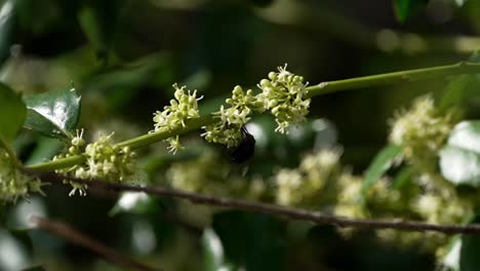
<question>Width of the green leaf located at (53, 113) please. Roughly is fine.</question>
<answer>15 millimetres</answer>
<question>So how long's the flower cluster located at (270, 99)? Roughly is fine.</question>
<answer>29 millimetres</answer>
<question>Sanity check: how long is the cluster of buds located at (98, 161) really? Roughly is fine.</question>
<answer>20 millimetres</answer>
<question>Need depth of the black fly located at (243, 148) from the camera. Roughly is fine.</question>
<answer>375 millimetres</answer>
